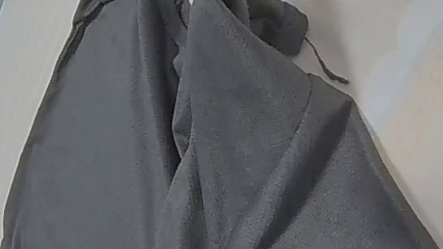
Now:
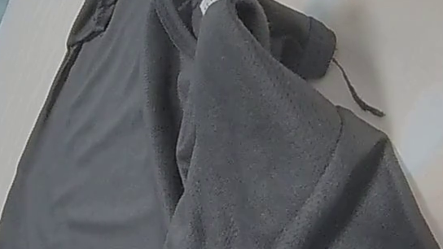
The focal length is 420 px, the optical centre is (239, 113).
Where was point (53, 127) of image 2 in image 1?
[56, 122]
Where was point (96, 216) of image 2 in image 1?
[101, 198]
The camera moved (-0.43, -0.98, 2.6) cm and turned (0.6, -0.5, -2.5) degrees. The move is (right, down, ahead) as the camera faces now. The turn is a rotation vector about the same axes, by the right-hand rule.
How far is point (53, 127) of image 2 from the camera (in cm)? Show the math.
Match in image 1: (56, 122)
Lens distortion: too large to triangulate
Depth by eye ≈ 44.1 cm
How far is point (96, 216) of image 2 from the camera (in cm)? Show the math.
Match in image 1: (101, 198)
Lens distortion: too large to triangulate
Depth by eye ≈ 30.5 cm
